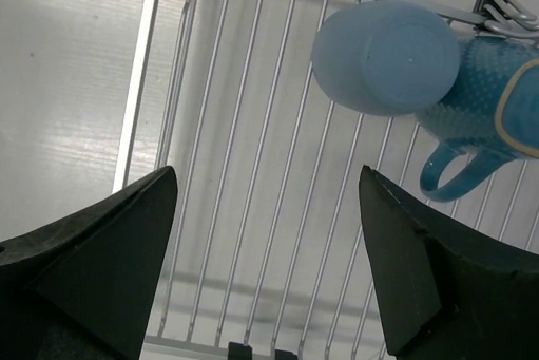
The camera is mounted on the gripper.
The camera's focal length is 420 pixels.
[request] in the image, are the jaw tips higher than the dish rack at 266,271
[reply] yes
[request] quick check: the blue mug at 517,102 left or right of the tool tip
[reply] right
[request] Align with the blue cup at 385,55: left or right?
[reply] right
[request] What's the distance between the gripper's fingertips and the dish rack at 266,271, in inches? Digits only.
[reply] 10.5
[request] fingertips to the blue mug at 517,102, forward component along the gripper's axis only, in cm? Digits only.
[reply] 6.7
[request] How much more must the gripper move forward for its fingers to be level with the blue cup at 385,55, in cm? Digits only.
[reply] 8.0
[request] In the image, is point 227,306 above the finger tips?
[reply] no
